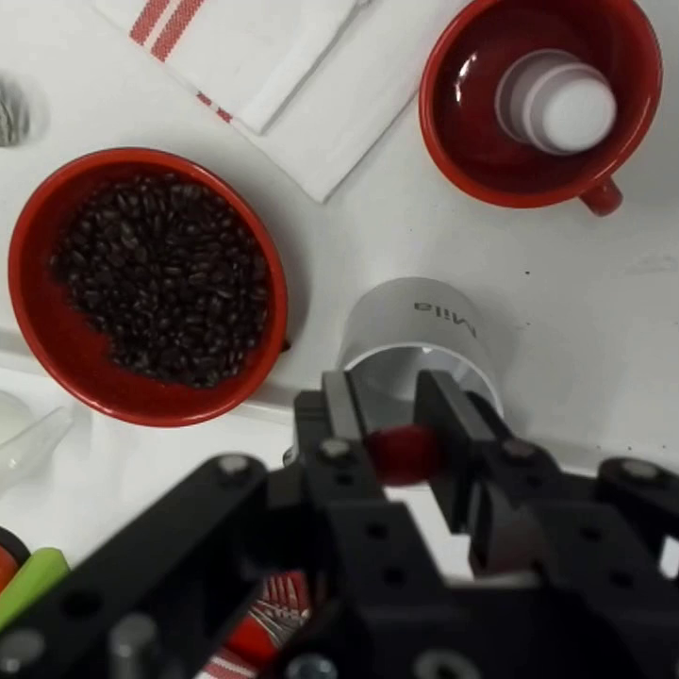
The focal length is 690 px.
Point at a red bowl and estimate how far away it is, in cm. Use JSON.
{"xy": [136, 399], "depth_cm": 42.3}
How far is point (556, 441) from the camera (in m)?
0.41
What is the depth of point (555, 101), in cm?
28.5
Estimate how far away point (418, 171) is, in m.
0.38
